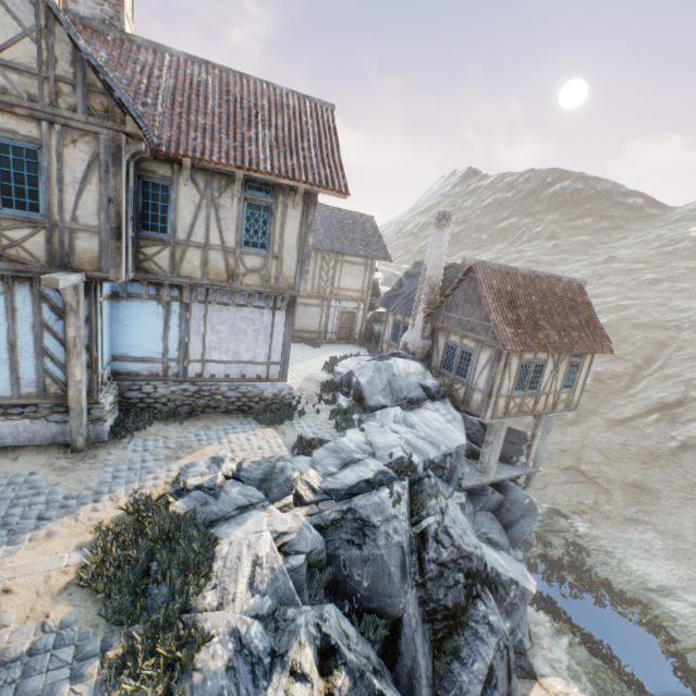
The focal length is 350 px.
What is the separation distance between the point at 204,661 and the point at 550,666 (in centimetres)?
1592

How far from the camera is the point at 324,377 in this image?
1603 centimetres

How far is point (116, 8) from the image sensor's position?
8870 mm

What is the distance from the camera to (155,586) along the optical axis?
16.9ft

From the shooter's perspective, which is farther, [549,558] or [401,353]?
[549,558]

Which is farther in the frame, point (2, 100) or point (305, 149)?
point (305, 149)

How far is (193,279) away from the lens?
9304 mm

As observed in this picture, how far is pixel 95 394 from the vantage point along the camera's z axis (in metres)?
8.33

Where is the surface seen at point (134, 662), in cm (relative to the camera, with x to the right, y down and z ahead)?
(-257, 380, 419)

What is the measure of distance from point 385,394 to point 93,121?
1088 cm

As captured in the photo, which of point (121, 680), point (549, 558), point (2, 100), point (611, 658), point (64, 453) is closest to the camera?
point (121, 680)

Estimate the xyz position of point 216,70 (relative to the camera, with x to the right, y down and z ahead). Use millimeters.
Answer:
(-3732, -7871, 9894)

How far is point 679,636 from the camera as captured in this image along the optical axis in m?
16.5

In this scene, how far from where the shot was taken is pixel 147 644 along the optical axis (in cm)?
428

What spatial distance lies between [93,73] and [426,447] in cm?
1155

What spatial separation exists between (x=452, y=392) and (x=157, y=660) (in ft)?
43.5

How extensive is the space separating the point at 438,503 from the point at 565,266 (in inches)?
3128

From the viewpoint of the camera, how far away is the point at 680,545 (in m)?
21.5

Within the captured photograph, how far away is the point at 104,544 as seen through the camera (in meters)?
5.45

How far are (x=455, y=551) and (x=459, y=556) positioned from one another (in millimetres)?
364

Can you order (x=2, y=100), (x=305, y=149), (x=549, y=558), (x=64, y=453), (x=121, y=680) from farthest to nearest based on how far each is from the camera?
(x=549, y=558)
(x=305, y=149)
(x=64, y=453)
(x=2, y=100)
(x=121, y=680)

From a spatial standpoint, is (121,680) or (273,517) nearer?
(121,680)

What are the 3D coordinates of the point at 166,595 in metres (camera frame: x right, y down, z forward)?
(-2.62, 3.57, 5.02)
